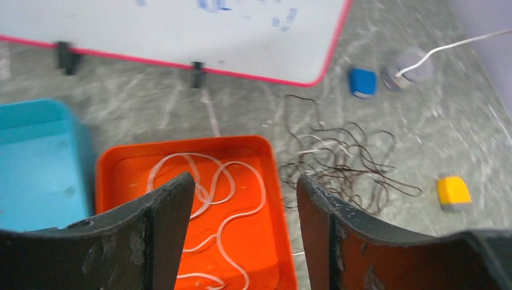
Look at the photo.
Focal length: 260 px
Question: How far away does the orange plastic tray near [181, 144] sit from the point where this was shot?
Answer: About 0.287m

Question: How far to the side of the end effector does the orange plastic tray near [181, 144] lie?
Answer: Left: 0.076m

